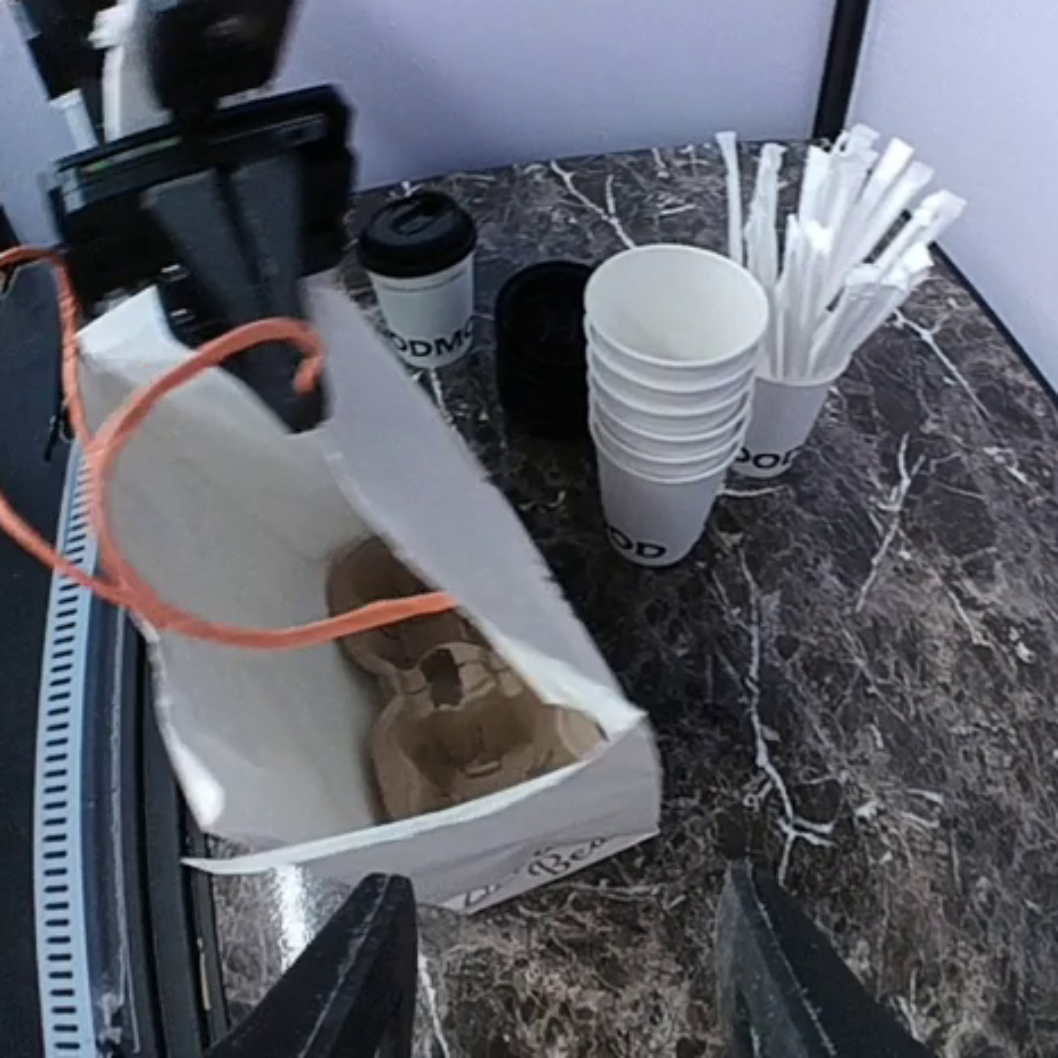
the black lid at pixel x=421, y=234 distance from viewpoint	20 inches.
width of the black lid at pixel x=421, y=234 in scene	3 inches.
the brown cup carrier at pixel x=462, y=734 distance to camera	14 inches.
